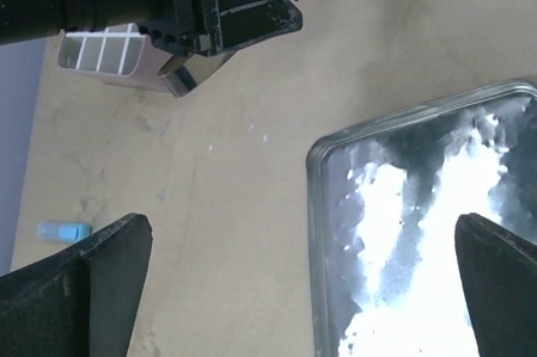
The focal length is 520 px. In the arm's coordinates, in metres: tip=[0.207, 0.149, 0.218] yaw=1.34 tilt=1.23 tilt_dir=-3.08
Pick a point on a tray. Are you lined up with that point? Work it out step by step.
Tray: at (457, 157)
Going straight down, the gripper lands at: (529, 258)
Offset right in the picture ≈ -0.038 m
Offset up in the picture ≈ 0.067 m
Picture right, in the arm's axes = (cos(yaw), sin(yaw)) = (cos(1.34), sin(1.34)) = (0.229, 0.973)
Picture up, in the arm's axes = (-sin(yaw), cos(yaw)) = (-0.973, 0.229)
Move = offset right × picture right + offset up × picture up = -0.038 × (0.229, 0.973) + 0.067 × (-0.973, 0.229) = (-0.074, -0.022) m
Target = tip + move = (0.207, 0.149) + (-0.074, -0.022) = (0.133, 0.127) m
Length of the move = √((-0.074)² + (-0.022)²) = 0.077 m
Lined up (within 0.02 m)? 0.077 ≥ 0.02, so no
